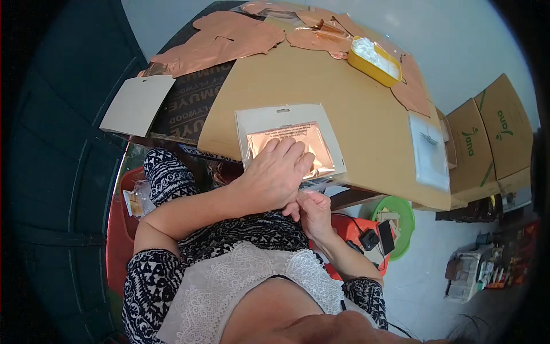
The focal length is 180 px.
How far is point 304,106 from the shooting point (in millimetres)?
367

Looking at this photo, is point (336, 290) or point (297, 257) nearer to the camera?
point (336, 290)

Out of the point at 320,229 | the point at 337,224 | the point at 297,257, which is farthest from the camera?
the point at 337,224

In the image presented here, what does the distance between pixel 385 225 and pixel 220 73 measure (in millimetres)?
866

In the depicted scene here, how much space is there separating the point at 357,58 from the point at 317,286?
569 millimetres

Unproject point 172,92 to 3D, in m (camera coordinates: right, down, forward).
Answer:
(-0.266, -0.198, 0.356)

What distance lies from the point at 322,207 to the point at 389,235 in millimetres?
615

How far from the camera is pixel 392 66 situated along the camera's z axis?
15.95 inches

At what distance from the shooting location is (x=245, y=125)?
0.347 meters

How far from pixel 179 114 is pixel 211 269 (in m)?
0.326

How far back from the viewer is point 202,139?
322 mm

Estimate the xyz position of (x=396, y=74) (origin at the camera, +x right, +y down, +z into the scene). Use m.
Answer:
(0.371, -0.303, 0.397)

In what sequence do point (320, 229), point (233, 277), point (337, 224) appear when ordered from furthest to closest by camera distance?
point (337, 224)
point (320, 229)
point (233, 277)

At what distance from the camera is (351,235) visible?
0.670m

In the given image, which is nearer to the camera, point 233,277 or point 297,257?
point 233,277

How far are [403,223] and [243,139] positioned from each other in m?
1.514

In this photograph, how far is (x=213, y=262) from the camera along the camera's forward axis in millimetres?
224

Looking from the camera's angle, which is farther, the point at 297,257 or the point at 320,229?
the point at 320,229

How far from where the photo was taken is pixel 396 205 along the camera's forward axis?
147.7 cm

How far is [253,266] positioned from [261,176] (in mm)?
138

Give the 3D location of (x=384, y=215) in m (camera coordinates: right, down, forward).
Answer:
(0.798, 0.332, 1.120)

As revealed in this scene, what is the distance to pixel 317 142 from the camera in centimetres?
33.0

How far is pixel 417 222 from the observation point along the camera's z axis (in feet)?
3.640
